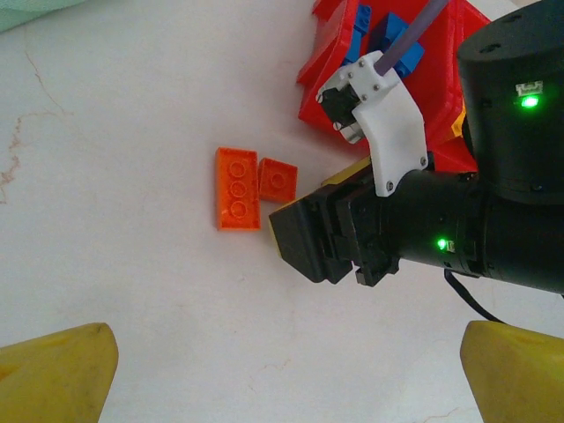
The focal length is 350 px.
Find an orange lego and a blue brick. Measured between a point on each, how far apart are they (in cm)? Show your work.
Orange lego: pixel (238, 181), depth ≈ 27.1 cm
Blue brick: pixel (363, 21), depth ≈ 35.3 cm
Offset in the image plane ≈ 20.8 cm
Depth offset = 35.3 − 27.1 = 8.2 cm
Total distance = √(offset in the image plane² + depth offset²) = √(20.8² + 8.2²) = 22.4 cm
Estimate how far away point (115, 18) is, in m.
0.264
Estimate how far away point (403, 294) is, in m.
0.329
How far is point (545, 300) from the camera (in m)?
0.426
